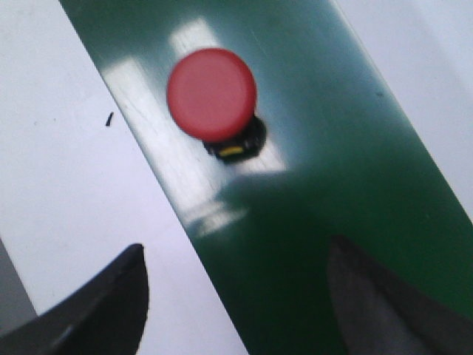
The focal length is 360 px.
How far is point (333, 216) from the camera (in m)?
0.211
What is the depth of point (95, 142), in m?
0.304
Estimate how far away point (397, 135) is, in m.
0.209
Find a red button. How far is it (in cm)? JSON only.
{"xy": [211, 84], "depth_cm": 14.4}
